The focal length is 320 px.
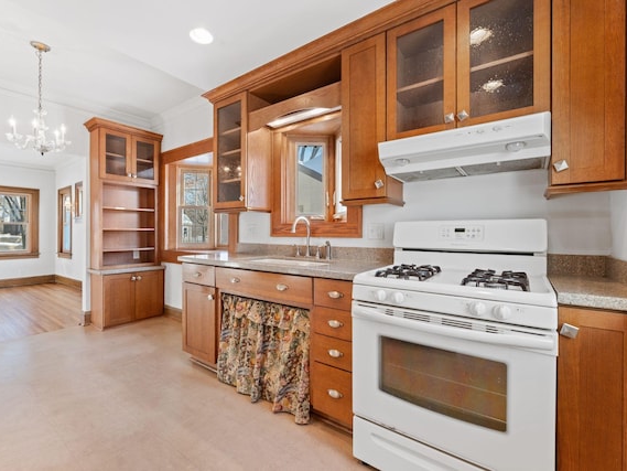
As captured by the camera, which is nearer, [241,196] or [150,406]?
[150,406]

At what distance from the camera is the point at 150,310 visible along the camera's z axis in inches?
170

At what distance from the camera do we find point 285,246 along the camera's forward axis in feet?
9.72

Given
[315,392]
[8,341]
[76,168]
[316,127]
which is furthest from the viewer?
[76,168]

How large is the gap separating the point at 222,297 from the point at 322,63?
1.95 m

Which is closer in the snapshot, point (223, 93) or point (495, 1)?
point (495, 1)

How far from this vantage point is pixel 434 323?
1400 millimetres

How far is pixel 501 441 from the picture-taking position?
4.19 feet

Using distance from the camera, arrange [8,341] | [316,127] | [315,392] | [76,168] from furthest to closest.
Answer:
1. [76,168]
2. [8,341]
3. [316,127]
4. [315,392]

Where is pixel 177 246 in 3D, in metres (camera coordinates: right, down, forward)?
(-1.94, 0.16, 4.45)

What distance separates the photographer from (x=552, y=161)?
152cm

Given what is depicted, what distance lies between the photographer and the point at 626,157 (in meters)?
1.38

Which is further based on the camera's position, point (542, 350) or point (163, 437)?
point (163, 437)

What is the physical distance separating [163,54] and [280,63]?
941 mm

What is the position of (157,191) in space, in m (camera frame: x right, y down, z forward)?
(-2.26, -0.64, 4.49)

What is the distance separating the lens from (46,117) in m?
3.83

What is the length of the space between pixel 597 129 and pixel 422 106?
33.0 inches

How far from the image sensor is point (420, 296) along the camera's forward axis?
4.71 ft

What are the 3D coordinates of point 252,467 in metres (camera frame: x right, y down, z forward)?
(-0.32, 1.20, 1.63)

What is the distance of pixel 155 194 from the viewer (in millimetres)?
4481

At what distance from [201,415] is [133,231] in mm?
3185

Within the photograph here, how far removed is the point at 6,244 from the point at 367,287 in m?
8.58

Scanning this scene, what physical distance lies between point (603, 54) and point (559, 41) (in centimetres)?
19
